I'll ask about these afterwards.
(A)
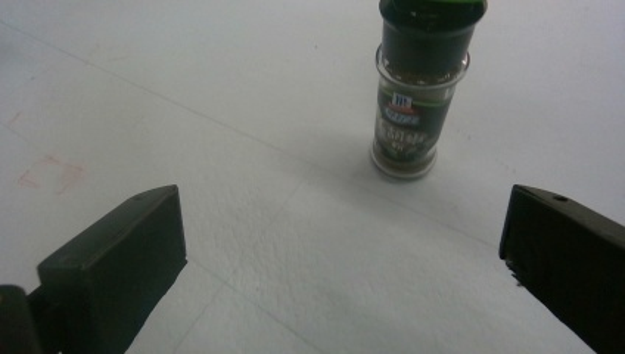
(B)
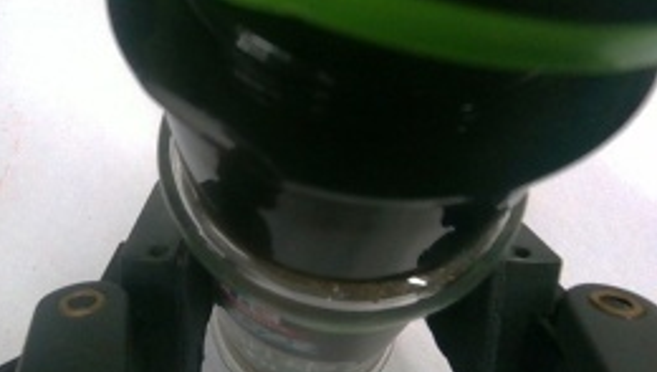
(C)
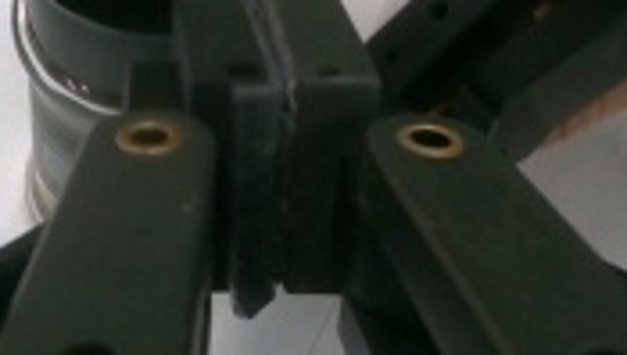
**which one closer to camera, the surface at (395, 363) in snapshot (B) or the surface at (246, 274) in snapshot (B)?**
surface at (246, 274) in snapshot (B)

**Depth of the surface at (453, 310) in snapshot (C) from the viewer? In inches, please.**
2.6

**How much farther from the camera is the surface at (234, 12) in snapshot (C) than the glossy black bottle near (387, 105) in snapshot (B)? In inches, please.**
1.6

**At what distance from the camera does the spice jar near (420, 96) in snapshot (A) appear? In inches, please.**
5.8

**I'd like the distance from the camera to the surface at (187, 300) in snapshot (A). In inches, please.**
6.9

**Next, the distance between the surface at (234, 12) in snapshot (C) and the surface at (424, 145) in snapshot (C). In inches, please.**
1.0

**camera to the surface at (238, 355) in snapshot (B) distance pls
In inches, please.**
3.9

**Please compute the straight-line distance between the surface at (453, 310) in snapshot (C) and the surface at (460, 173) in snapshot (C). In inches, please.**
0.6

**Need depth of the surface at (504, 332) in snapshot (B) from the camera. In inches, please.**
3.1

